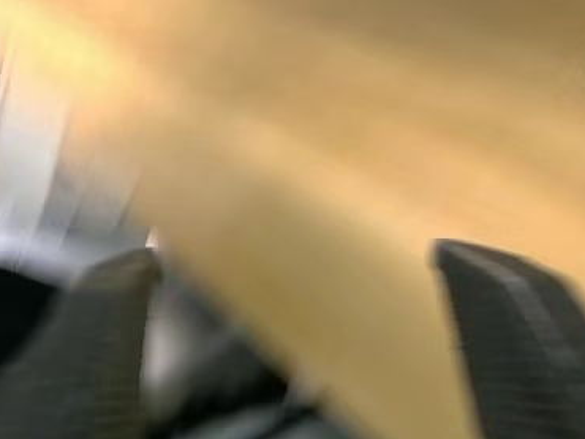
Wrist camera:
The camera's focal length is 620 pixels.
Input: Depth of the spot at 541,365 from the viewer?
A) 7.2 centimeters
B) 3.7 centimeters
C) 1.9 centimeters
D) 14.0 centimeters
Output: A
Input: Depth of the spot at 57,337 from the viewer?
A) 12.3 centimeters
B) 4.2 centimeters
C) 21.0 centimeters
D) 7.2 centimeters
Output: D
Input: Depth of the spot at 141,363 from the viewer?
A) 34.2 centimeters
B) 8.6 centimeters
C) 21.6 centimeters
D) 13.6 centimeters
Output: B
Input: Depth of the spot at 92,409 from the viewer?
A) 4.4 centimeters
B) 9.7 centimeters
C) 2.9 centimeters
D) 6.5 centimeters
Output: D
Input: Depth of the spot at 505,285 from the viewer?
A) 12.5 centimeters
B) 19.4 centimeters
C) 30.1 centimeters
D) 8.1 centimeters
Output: D
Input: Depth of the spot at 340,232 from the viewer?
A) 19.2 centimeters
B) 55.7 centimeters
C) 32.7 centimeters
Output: C
